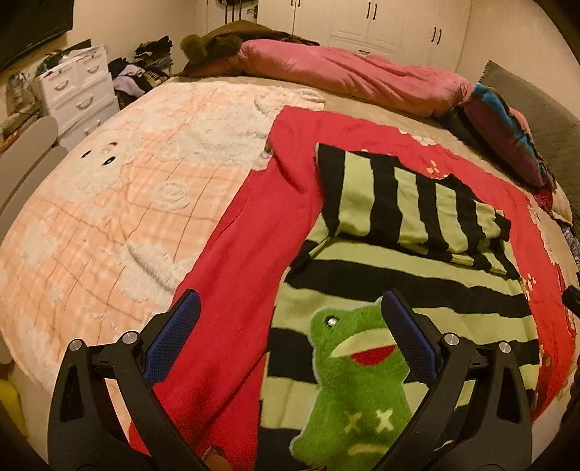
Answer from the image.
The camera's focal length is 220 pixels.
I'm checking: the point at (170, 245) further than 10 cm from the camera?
yep
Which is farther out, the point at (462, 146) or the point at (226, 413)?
The point at (462, 146), by depth.
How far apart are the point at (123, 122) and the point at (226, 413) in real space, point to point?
Just about 69.7 cm.
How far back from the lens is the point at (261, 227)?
The camera is 25.0 cm from the point at (261, 227).
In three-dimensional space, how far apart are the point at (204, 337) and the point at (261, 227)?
Around 13.5 cm.
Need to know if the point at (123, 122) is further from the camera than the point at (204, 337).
yep
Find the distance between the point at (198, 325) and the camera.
Around 16.9 cm.
